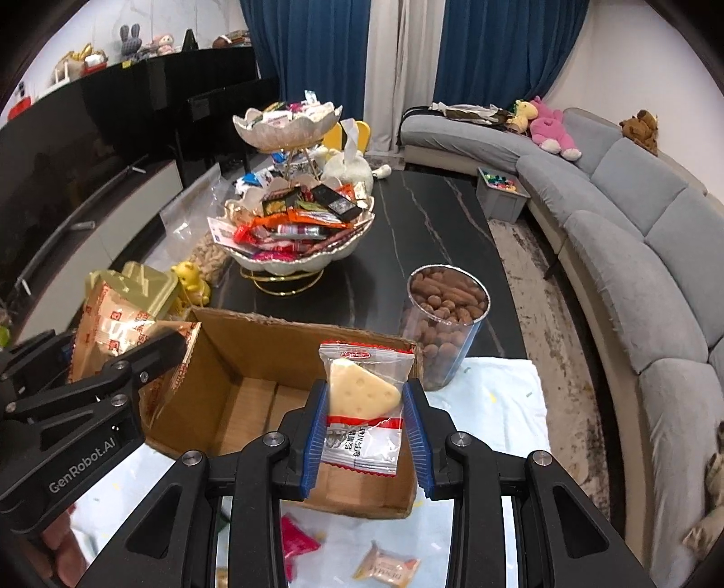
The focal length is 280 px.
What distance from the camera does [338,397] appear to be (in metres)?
0.11

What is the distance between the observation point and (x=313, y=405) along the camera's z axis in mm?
98

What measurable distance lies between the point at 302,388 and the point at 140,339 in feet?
0.84

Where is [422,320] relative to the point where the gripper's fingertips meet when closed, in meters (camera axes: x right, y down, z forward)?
(0.057, -0.027, 0.152)

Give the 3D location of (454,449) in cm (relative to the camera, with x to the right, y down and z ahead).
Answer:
(2.6, 4.1, 7.2)

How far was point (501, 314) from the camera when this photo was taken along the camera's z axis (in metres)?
0.46

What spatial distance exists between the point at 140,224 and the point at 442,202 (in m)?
1.40

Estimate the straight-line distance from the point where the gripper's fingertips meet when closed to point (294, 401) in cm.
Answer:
24.0

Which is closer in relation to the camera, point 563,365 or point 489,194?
point 563,365

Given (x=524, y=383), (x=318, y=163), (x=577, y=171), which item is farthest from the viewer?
(x=577, y=171)

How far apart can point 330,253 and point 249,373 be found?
0.646ft

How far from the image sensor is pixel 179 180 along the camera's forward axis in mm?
1223

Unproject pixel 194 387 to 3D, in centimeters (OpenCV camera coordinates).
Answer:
(-18.8, 8.4, 25.7)

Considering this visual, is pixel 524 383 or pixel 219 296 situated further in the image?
pixel 219 296

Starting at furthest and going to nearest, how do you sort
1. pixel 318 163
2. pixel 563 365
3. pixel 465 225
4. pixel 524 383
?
pixel 563 365 → pixel 318 163 → pixel 465 225 → pixel 524 383

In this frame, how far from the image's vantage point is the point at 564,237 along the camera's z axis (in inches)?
37.25

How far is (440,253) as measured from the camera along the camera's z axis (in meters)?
0.56

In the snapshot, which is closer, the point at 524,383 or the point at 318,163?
the point at 524,383

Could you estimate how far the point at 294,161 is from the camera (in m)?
0.70

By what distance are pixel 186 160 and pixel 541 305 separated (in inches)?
79.95

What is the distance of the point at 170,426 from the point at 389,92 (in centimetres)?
243.3

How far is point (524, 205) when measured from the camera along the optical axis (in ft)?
4.76

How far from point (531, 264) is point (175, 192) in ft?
6.47

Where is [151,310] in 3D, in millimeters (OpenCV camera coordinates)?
(-294, -2, 300)

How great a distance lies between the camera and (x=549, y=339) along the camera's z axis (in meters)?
0.91

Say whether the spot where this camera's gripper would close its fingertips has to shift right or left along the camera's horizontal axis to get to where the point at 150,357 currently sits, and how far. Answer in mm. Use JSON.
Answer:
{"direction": "left", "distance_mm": 100}

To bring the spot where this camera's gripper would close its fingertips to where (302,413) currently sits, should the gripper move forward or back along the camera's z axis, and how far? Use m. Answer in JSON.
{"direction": "back", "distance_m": 0.036}
